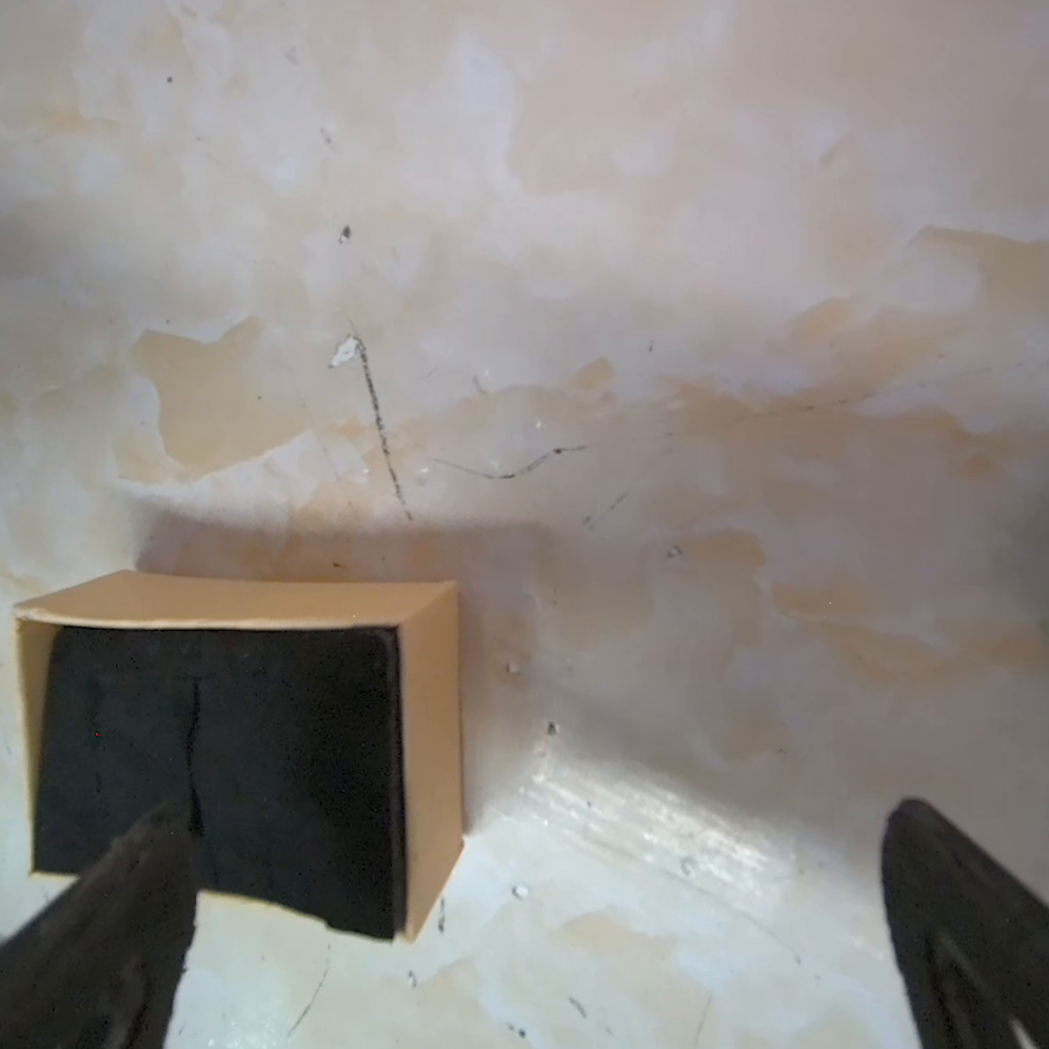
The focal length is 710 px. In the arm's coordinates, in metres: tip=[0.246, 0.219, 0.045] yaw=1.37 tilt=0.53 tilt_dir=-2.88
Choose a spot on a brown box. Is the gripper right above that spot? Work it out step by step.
Brown box: pixel (145, 601)
Where the gripper would land: (591, 745)
Offset right in the picture ≈ -0.080 m
Offset up in the picture ≈ 0.024 m
Picture right, in the arm's axes = (cos(yaw), sin(yaw)) = (cos(1.37), sin(1.37)) = (0.199, 0.980)
Picture up, in the arm's axes = (-sin(yaw), cos(yaw)) = (-0.980, 0.199)
Move = offset right × picture right + offset up × picture up = -0.080 × (0.199, 0.980) + 0.024 × (-0.980, 0.199) = (-0.039, -0.074) m
Goal = tip + move = (0.246, 0.219) + (-0.039, -0.074) = (0.207, 0.145) m
Length of the move = √((-0.039)² + (-0.074)²) = 0.084 m
Lined up (within 0.02 m)? 0.084 ≥ 0.02, so no
